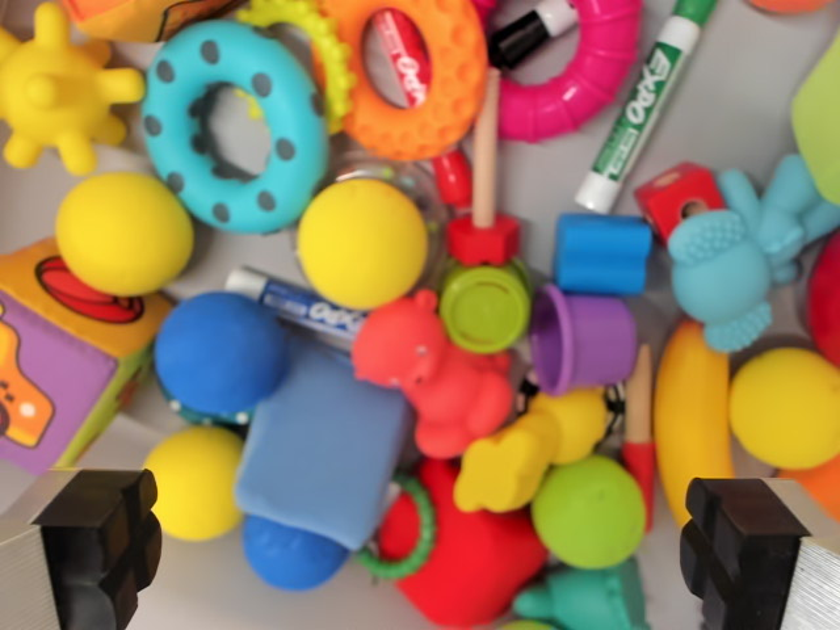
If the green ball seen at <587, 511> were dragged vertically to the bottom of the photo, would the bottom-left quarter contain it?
no

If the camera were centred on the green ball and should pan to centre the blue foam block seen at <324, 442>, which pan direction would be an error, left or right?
right

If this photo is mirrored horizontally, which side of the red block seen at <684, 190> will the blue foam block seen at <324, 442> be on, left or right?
right

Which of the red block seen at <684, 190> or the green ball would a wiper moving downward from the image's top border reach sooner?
the red block

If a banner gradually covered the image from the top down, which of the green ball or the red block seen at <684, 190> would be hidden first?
the red block

